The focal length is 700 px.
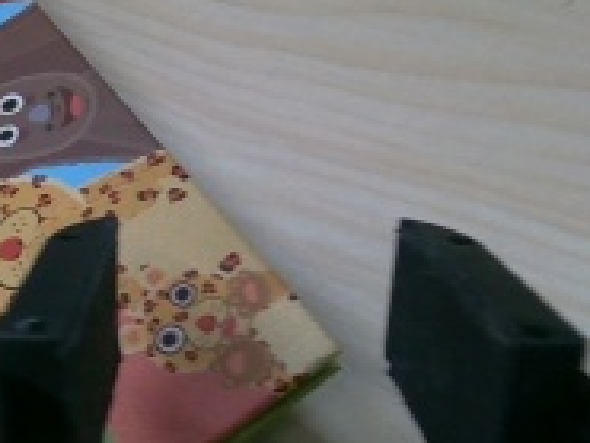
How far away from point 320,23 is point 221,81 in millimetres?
34

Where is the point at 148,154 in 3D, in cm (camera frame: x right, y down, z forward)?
(-3.7, -1.7, 16.9)

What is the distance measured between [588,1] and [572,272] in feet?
0.274

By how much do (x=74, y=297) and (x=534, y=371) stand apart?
49mm

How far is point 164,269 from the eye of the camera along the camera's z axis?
0.488 feet

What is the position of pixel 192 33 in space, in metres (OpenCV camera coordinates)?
(-0.031, -0.056, 0.203)

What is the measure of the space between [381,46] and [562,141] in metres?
0.053

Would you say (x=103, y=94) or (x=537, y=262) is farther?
(x=103, y=94)

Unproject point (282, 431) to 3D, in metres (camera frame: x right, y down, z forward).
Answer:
(-0.003, 0.042, 0.141)

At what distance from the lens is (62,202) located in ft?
0.533

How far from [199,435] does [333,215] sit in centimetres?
6.1

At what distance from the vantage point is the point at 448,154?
0.174m

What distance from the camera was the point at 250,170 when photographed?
0.175 meters

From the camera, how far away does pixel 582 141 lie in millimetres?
174

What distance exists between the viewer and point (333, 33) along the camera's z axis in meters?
0.199

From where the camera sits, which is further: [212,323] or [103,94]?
[103,94]

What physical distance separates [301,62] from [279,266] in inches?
2.51

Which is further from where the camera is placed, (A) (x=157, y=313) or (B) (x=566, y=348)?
(A) (x=157, y=313)

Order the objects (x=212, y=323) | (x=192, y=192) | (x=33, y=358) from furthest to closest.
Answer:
(x=192, y=192) > (x=212, y=323) > (x=33, y=358)

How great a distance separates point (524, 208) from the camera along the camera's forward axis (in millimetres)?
165

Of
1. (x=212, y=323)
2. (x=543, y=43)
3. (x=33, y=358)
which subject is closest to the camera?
(x=33, y=358)

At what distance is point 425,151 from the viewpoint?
0.175 m

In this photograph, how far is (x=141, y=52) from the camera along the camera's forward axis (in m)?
0.200
